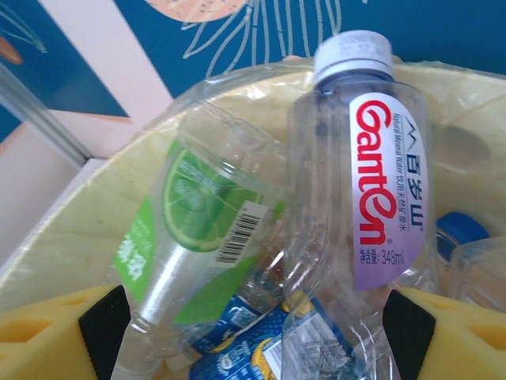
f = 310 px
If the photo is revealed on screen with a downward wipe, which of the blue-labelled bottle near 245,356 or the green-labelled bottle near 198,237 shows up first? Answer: The green-labelled bottle.
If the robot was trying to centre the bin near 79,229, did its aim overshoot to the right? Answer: Yes.
